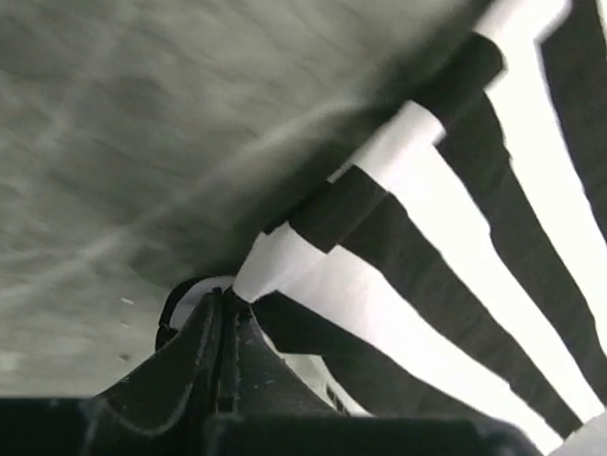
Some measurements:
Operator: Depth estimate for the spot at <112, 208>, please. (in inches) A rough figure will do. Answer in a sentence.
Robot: The spot at <112, 208> lies at roughly 5 in from the camera.
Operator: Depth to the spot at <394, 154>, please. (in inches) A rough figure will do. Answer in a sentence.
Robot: The range from the camera to the spot at <394, 154> is 6 in.
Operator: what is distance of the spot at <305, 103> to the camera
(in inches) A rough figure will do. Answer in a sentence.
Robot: The camera sees the spot at <305, 103> at a depth of 5 in.
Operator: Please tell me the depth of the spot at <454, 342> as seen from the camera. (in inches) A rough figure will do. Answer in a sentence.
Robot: Judging by eye, the spot at <454, 342> is 9 in from the camera.
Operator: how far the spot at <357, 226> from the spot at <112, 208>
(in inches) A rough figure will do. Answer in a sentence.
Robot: Taking depth into account, the spot at <357, 226> and the spot at <112, 208> are 3 in apart.
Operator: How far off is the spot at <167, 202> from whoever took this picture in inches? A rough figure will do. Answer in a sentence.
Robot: The distance from the camera to the spot at <167, 202> is 5 in.
